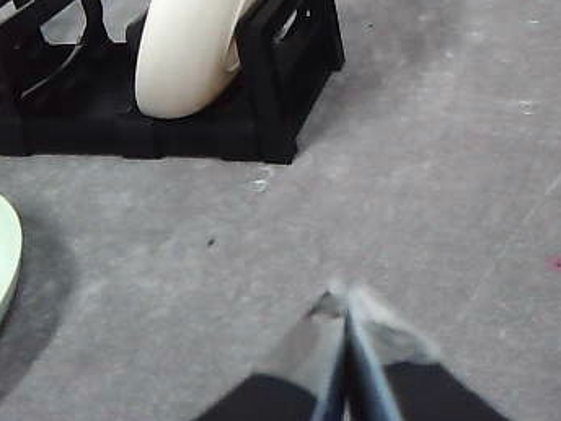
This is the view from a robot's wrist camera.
**Question:** distance camera the surface at 530,101
(Unit: inches)
**Answer:** It's roughly 15.6in from the lens.

**Question:** How far away from the viewer does the surface at 51,222 sit? (Unit: inches)
**Answer:** Estimated at 15.8in.

**Question:** I'd like the distance from the camera to the surface at 410,48. (Unit: inches)
**Answer:** About 18.9in from the camera.

**Question:** How far into the scene is the surface at 552,216, counting from the camera? (Unit: inches)
**Answer:** It's 12.6in away.

**Question:** At what distance from the camera does the surface at 185,294 appear? (Unit: inches)
**Answer:** The depth is 13.1in.

**Question:** Is the surface at 548,15 more distant from the camera than 10in?
**Answer:** yes

